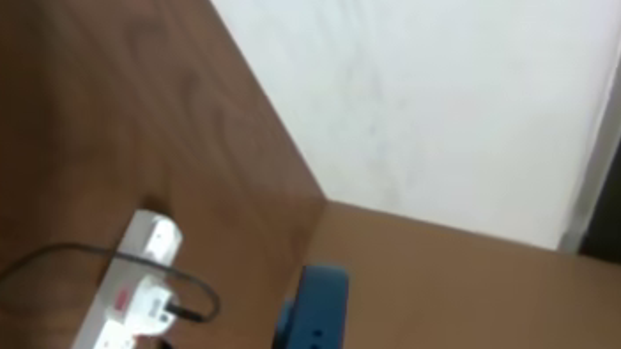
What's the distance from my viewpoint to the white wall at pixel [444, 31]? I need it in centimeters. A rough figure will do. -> 49
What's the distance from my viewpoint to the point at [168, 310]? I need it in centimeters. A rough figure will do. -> 50
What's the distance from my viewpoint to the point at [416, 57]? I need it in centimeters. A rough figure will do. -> 54
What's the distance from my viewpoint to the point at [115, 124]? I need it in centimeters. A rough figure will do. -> 48
